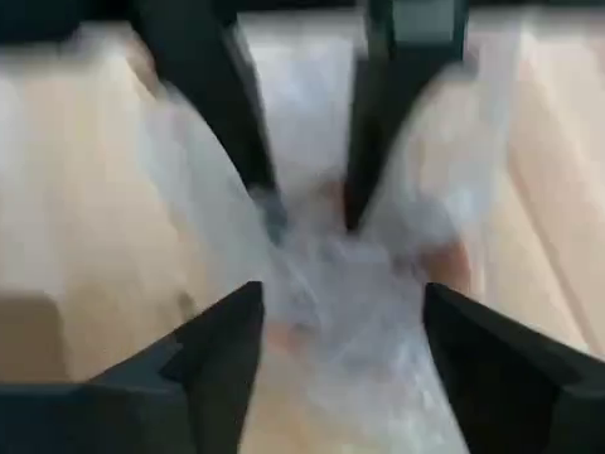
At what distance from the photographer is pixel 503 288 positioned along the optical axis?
24.4cm

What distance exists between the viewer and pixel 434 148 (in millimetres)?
267

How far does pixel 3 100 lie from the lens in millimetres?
312

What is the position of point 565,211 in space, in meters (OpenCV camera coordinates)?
(0.164, -0.010, 0.249)

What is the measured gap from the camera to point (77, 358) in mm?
267

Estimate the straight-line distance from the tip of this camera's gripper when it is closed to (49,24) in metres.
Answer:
0.11

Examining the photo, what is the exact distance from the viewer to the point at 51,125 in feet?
0.99

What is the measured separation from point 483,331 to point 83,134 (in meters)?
0.31

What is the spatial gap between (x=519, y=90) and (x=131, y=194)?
0.894 feet

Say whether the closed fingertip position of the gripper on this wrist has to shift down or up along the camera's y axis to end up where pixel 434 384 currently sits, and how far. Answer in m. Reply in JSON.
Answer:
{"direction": "down", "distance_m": 0.073}

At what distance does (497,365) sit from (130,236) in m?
0.26

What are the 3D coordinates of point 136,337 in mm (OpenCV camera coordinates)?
(-107, 72, 265)

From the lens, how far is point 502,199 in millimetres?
255

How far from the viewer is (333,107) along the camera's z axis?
0.916 ft

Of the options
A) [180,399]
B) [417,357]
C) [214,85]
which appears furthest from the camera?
[417,357]

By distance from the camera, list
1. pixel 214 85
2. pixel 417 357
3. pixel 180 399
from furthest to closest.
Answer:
1. pixel 417 357
2. pixel 214 85
3. pixel 180 399

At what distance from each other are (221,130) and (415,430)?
20.1 centimetres

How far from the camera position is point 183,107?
0.29 m

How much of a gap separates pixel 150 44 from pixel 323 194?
162 millimetres

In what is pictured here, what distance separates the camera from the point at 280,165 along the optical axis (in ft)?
0.90

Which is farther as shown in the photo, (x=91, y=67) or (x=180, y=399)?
(x=91, y=67)

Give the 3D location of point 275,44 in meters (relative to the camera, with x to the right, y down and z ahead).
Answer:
(-0.019, -0.131, 0.295)

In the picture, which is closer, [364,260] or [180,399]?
[180,399]

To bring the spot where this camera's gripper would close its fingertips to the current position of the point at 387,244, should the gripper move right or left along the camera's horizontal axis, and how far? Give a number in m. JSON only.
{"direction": "right", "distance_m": 0.042}

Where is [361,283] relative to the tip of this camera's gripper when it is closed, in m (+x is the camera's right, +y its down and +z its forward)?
(0.024, 0.015, 0.145)

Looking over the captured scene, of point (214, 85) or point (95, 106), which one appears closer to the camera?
point (214, 85)

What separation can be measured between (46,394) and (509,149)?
282 mm
